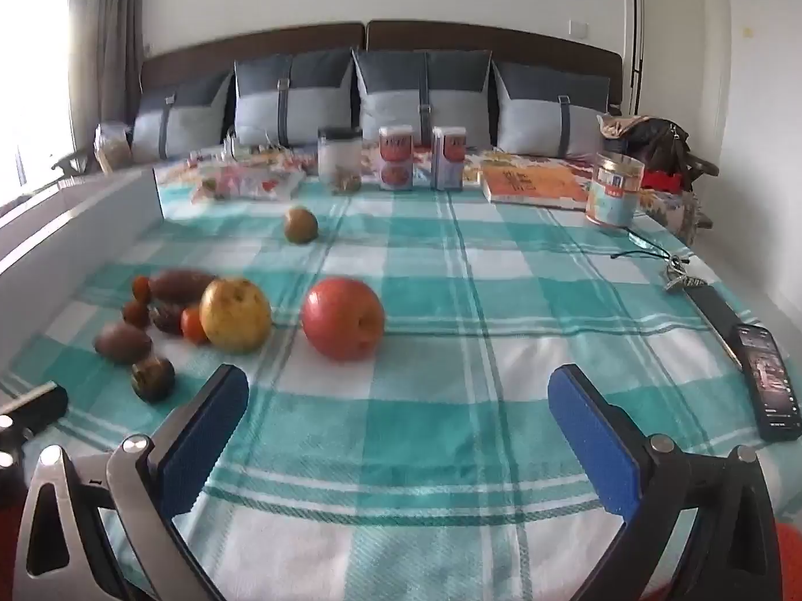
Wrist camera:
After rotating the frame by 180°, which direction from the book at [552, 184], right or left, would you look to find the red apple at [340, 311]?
right
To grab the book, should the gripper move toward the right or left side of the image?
right
